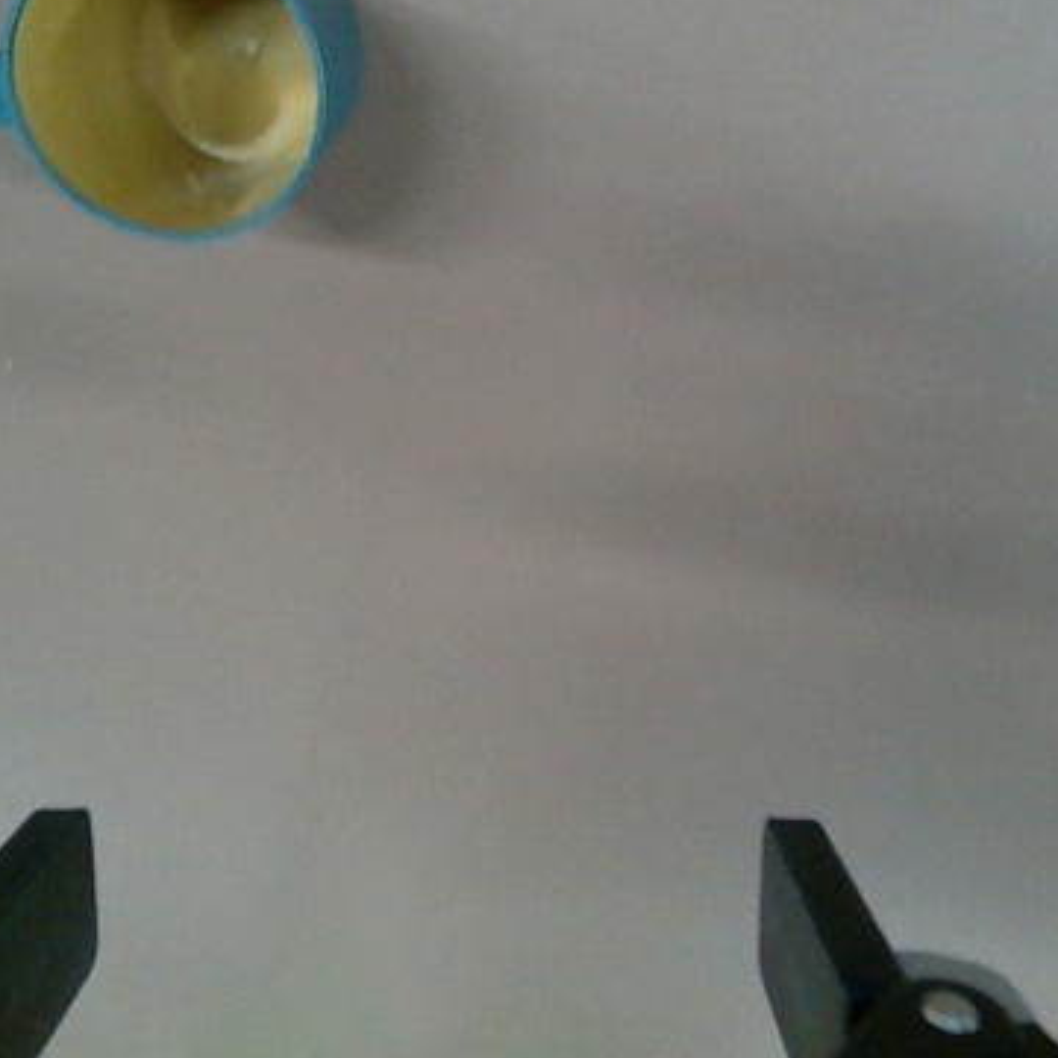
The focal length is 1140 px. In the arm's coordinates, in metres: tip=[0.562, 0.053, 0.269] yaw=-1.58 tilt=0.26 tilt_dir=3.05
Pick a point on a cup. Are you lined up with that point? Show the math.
Cup: pixel (171, 77)
Going straight down, the gripper lands at: (489, 327)
Error right in the image ≈ -0.104 m
Error up in the image ≈ 0.088 m
Image right, in the arm's axes = (cos(yaw), sin(yaw)) = (cos(-1.58), sin(-1.58)) = (-0.009, -1.000)
Image up, in the arm's axes = (-sin(yaw), cos(yaw)) = (1.000, -0.009)
Move = error right × image right + error up × image up = -0.104 × (-0.009, -1.000) + 0.088 × (1.000, -0.009) = (0.089, 0.103) m
Target = tip + move = (0.562, 0.053) + (0.089, 0.103) = (0.651, 0.156) m
Length of the move = √(0.089² + 0.103²) = 0.136 m
Lined up (within 0.02 m)? 0.136 ≥ 0.02, so no
